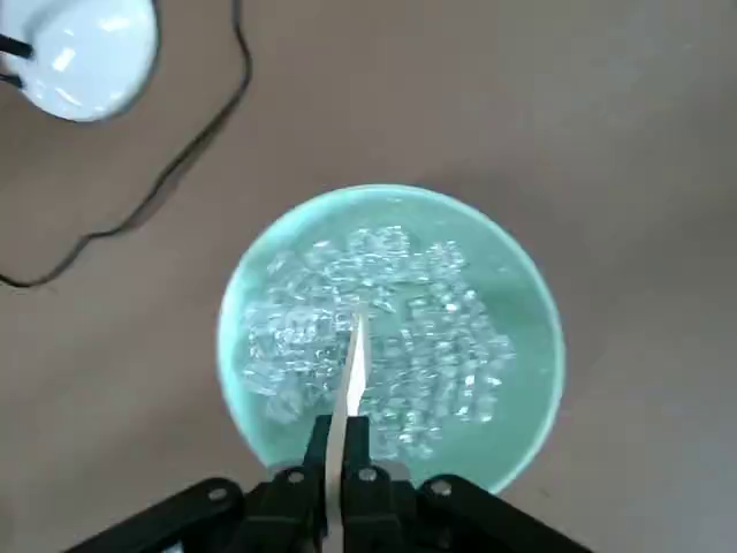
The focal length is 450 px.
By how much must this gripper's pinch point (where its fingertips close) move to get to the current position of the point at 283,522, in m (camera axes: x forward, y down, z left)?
(-0.069, -0.007, 0.008)

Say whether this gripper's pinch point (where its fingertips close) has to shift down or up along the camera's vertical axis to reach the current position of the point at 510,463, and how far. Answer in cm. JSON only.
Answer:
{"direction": "down", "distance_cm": 4.6}

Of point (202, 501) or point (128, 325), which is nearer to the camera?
point (202, 501)

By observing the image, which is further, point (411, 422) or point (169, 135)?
point (169, 135)

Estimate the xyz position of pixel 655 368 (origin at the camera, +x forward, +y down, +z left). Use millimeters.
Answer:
(321, 65, -207)

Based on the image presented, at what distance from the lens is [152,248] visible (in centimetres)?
37.9

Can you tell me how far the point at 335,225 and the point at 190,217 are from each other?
6.34 inches

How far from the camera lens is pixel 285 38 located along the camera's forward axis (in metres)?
0.34

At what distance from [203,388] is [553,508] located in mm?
301

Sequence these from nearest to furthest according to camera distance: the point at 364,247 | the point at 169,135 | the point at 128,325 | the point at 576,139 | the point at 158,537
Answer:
the point at 158,537, the point at 364,247, the point at 576,139, the point at 169,135, the point at 128,325

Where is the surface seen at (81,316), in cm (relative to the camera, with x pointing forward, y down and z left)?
(39.8, 3.4, 26.0)

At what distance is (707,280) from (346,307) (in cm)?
25.3

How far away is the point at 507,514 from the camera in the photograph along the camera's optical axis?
0.301 ft

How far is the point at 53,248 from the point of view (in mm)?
395

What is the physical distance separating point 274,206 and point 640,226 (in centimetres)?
27.2

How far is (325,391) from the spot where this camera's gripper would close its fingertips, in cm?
15.3

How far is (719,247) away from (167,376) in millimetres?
439

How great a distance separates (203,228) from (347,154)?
135 mm

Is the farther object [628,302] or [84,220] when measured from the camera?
[84,220]

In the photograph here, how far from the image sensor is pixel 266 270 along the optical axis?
10.88 inches

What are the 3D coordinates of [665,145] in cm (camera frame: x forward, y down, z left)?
(30.4, -9.1, -20.3)

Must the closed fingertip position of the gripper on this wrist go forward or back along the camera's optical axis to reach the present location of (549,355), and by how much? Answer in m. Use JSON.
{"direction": "forward", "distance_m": 0.083}

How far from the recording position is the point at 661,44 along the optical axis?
29.8 cm

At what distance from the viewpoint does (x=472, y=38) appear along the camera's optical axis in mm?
318

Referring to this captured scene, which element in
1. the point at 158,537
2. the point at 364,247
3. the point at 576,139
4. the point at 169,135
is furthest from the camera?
the point at 169,135

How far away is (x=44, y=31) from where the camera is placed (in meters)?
0.33

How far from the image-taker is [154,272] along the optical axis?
0.38m
